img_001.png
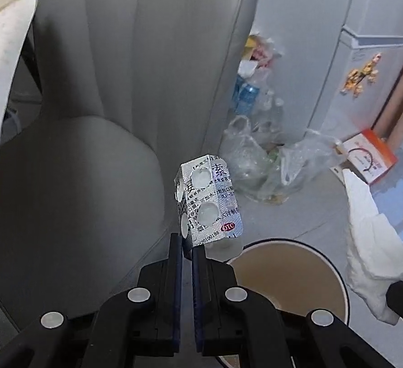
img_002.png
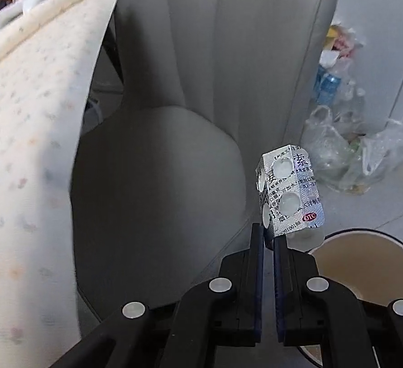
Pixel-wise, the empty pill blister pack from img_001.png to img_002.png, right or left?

right

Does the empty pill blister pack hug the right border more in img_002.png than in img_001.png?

yes

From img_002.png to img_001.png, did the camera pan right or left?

right

